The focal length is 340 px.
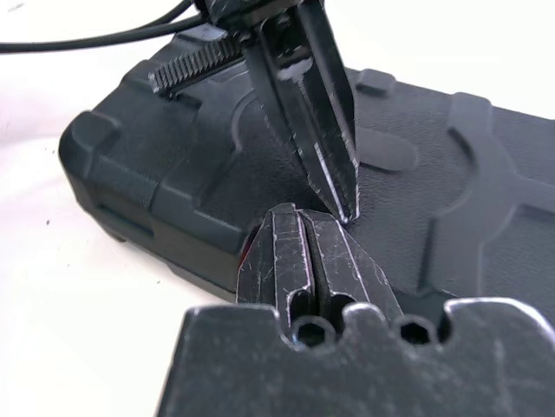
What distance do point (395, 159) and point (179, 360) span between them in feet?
0.425

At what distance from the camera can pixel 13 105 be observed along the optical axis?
25.2cm

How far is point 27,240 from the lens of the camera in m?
0.185

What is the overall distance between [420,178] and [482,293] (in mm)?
51

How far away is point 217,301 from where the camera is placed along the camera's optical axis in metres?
0.168

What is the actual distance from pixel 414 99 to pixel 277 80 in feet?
0.297

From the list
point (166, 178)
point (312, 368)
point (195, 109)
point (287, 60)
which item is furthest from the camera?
point (195, 109)

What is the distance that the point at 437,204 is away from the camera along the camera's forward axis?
135mm

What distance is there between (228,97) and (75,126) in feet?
0.226

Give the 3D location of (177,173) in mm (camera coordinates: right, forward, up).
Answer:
(-40, 140, 15)

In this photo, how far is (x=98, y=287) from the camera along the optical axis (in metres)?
0.171

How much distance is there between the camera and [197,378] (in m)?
0.041

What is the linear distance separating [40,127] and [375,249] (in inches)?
9.64

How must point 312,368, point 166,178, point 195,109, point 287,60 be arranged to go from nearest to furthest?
point 312,368
point 287,60
point 166,178
point 195,109

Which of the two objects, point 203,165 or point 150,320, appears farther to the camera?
point 150,320

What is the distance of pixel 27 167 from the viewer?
0.710 ft

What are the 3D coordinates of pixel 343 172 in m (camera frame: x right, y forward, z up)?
(0.024, 0.122, 0.013)

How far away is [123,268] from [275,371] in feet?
0.518

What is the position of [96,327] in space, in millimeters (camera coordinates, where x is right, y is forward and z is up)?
(-84, 160, -55)

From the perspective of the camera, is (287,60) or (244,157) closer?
(287,60)

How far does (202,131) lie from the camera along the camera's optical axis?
0.152m

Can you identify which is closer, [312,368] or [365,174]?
[312,368]

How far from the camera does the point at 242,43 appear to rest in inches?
4.34
